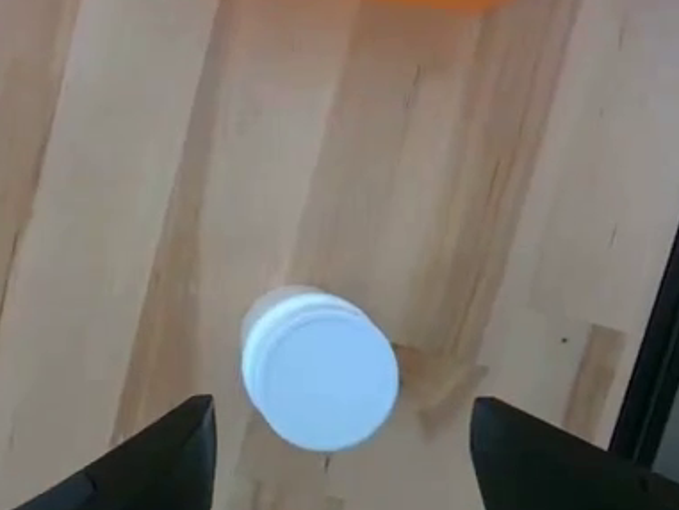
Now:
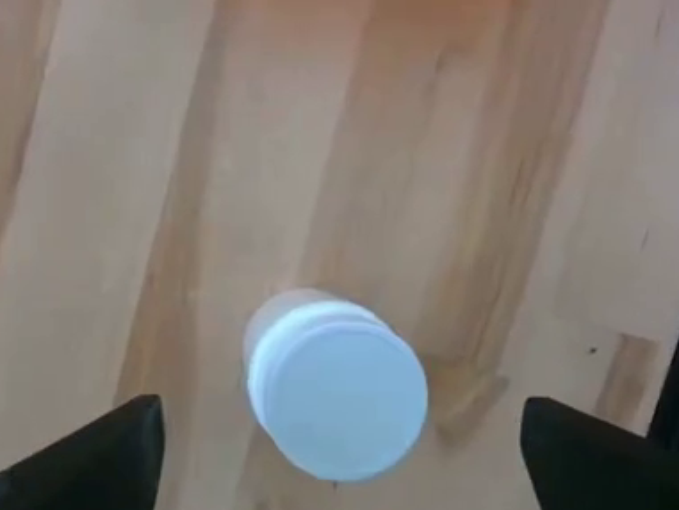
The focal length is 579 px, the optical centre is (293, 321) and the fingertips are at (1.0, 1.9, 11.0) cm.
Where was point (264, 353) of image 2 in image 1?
[255, 342]
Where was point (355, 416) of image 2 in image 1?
[333, 395]
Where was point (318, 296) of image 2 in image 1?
[305, 290]
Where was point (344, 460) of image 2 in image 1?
[325, 437]
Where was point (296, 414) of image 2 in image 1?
[285, 398]
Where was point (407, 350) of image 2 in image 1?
[380, 337]
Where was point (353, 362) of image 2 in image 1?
[331, 347]
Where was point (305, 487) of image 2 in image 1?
[298, 469]
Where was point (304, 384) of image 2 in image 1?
[291, 370]
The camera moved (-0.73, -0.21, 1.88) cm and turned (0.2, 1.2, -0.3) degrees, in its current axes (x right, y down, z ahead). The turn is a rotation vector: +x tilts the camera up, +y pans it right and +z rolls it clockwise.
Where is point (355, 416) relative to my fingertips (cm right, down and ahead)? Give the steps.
In image 1: (333, 395)
Lens distortion: small
Without the rotation = (333, 395) rotated by (-0.2, -1.2, 0.3) degrees = (320, 397)
Parallax in x = 320 - 355 = -35 px
Pixels from centre = 320 - 293 = 27 px
Depth = (focal length * move right - pixels from centre * move ahead) / parallax = (579 * (-0.73) - 27 * 1.88) / (-35) = (-422.67 - 50.76) / (-35) = -473.43 / (-35) = 13.5 cm
Right of the camera = (x - centre x) * depth / focal length = (355 - 293) * 13.5 / 579 = 1.4 cm
Down from the camera = (y - centre y) * depth / focal length = (416 - 321) * 13.5 / 579 = 2.2 cm
Offset = (right, down, depth) - fingertips = (1.4, 2.2, 13.5) - (1.0, 1.9, 11.0) = (0.4, 0.3, 2.5) cm
Between the fingers? no
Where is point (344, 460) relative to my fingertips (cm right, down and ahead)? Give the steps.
In image 1: (325, 437)
Lens distortion: small
Without the rotation = (325, 437) rotated by (-0.2, -1.2, 0.3) degrees = (312, 439)
Parallax in x = 312 - 344 = -32 px
Pixels from centre = 312 - 293 = 19 px
Depth = (focal length * move right - pixels from centre * move ahead) / parallax = (579 * (-0.73) - 19 * 1.88) / (-32) = (-422.67 - 35.72) / (-32) = -458.39 / (-32) = 14.3 cm
Right of the camera = (x - centre x) * depth / focal length = (344 - 293) * 14.3 / 579 = 1.3 cm
Down from the camera = (y - centre y) * depth / focal length = (460 - 321) * 14.3 / 579 = 3.4 cm
Offset = (right, down, depth) - fingertips = (1.3, 3.4, 14.3) - (1.0, 1.9, 11.0) = (0.3, 1.5, 3.3) cm
Between the fingers? no
